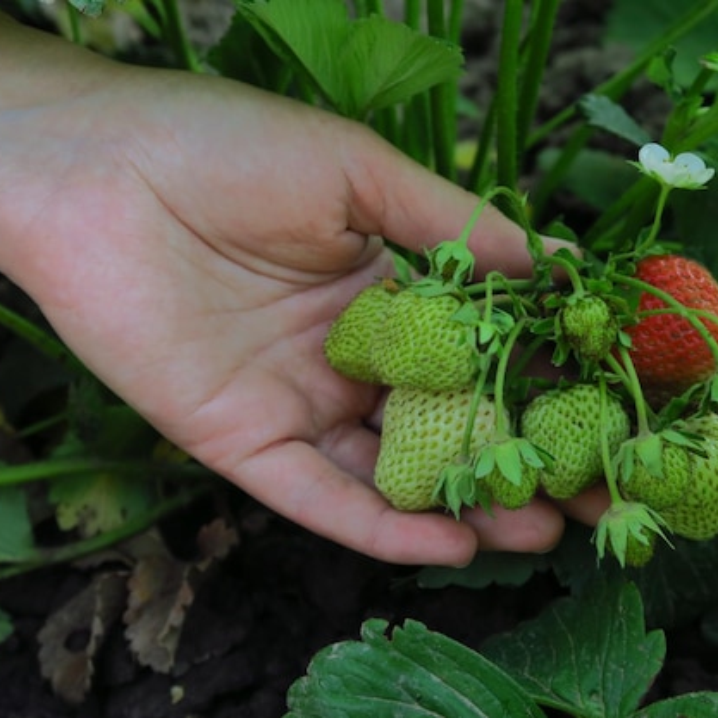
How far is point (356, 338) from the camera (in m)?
0.398
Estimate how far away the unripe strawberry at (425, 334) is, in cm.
36.8
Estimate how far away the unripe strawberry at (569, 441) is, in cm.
36.9
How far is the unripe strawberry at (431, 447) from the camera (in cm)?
38.1
